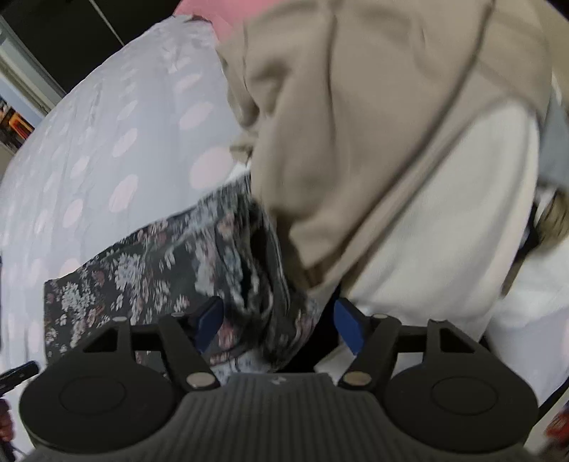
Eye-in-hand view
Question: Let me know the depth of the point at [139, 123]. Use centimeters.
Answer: approximately 48 cm

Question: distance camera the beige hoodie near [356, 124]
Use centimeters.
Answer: approximately 14 cm

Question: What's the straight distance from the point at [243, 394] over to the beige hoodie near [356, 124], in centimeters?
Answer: approximately 15 cm

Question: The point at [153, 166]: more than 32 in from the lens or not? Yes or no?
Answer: no

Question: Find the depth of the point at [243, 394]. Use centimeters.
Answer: approximately 5 cm

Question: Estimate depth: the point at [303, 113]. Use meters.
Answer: approximately 0.16 m

